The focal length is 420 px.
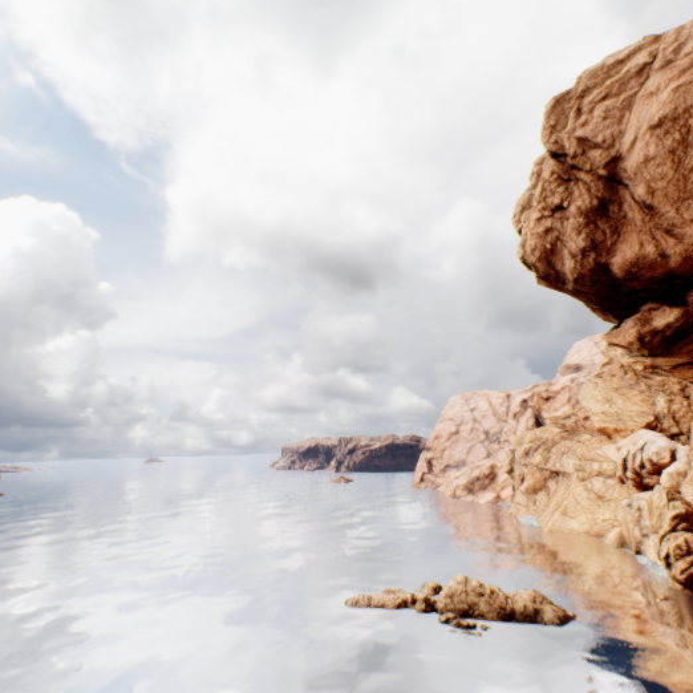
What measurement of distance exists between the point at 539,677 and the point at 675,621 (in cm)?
1522

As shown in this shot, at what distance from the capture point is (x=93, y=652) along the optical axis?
94.6 ft

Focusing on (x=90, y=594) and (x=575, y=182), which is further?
(x=90, y=594)

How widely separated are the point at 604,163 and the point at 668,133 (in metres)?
3.26

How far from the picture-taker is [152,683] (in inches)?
994

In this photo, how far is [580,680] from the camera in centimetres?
2608

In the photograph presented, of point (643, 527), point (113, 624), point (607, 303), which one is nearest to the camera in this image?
point (607, 303)

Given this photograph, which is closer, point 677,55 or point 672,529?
point 677,55

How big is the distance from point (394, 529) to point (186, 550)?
3115 cm

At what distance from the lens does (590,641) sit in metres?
30.8

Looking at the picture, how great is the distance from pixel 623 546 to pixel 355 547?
3269 cm

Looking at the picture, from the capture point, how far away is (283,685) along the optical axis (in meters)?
25.1

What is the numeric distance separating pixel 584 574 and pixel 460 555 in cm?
1287

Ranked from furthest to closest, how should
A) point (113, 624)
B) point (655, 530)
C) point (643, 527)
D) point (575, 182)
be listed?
point (643, 527)
point (655, 530)
point (113, 624)
point (575, 182)

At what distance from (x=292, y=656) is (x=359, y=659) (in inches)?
172

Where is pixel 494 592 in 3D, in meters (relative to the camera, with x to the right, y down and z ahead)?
(11.41, 19.29, 35.01)

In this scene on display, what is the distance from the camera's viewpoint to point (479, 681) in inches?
1015

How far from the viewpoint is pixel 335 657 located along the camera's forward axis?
28.4m

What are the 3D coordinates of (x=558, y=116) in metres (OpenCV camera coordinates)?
(11.29, -12.47, 23.35)

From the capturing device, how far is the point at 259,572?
152ft

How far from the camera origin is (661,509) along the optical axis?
142 ft

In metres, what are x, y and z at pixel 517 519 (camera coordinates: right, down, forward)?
(28.13, 28.89, 74.51)

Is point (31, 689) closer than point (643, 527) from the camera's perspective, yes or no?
Yes
